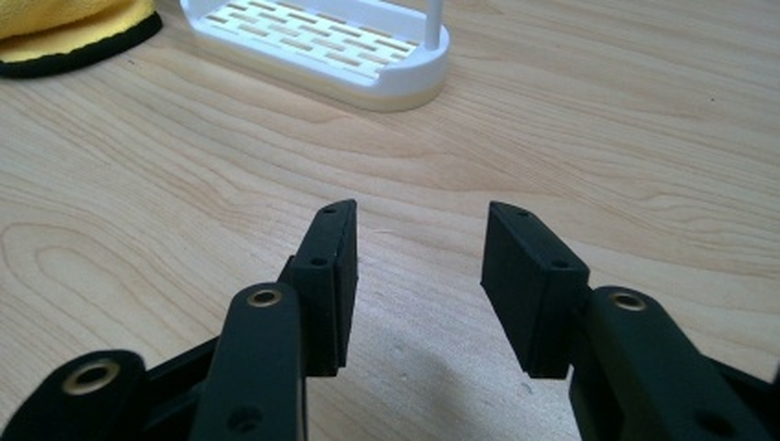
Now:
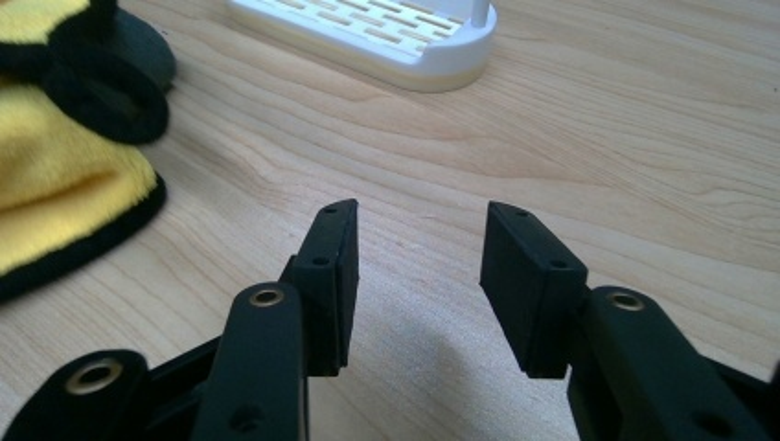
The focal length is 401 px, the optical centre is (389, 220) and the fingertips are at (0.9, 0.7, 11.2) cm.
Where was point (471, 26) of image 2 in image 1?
[425, 48]
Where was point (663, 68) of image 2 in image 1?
[609, 82]
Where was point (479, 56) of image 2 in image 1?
[436, 75]
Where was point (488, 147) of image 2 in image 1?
[444, 163]
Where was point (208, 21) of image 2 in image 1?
[175, 49]
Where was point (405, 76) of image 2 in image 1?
[365, 97]
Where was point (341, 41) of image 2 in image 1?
[303, 66]
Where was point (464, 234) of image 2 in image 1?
[420, 247]
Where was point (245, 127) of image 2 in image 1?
[209, 152]
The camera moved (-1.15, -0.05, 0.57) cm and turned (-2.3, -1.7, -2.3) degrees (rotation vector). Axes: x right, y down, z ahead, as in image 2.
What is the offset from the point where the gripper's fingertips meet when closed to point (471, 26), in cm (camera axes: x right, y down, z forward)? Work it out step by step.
Match in image 1: (425, 48)
Lens distortion: small
With the camera's turn undone = (425, 48) rotated by (2.3, 1.7, 2.3) degrees = (445, 30)
Shift in x = 445 - 471 = -26 px
Pixels from centre = 445 - 389 = 56 px
Depth = (focal length * move right - pixels from centre * move ahead) / shift = (401 * (-1.15) - 56 * 0.57) / (-26) = (-461.15 - 31.92) / (-26) = -493.07 / (-26) = 19.0 cm
Right of the camera = (x - centre x) * depth / focal length = (471 - 389) * 19.0 / 401 = 3.9 cm
Down from the camera = (y - centre y) * depth / focal length = (26 - 220) * 19.0 / 401 = -9.2 cm
Offset = (right, down, depth) - fingertips = (3.9, -9.2, 19.0) - (0.9, 0.7, 11.2) = (3.0, -9.9, 7.8) cm
Would the fingertips close on that exact spot? no
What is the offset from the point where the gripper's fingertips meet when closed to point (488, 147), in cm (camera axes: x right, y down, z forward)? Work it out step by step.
Match in image 1: (444, 163)
Lens distortion: small
With the camera's turn undone = (444, 163) rotated by (2.3, 1.7, 2.3) degrees = (459, 149)
Shift in x = 459 - 488 = -29 px
Pixels from centre = 459 - 389 = 70 px
Depth = (focal length * move right - pixels from centre * move ahead) / shift = (401 * (-1.15) - 70 * 0.57) / (-29) = (-461.15 - 39.9) / (-29) = -501.05 / (-29) = 17.3 cm
Right of the camera = (x - centre x) * depth / focal length = (488 - 389) * 17.3 / 401 = 4.3 cm
Down from the camera = (y - centre y) * depth / focal length = (147 - 220) * 17.3 / 401 = -3.1 cm
Offset = (right, down, depth) - fingertips = (4.3, -3.1, 17.3) - (0.9, 0.7, 11.2) = (3.4, -3.8, 6.1) cm
Would the fingertips close on that exact spot? no
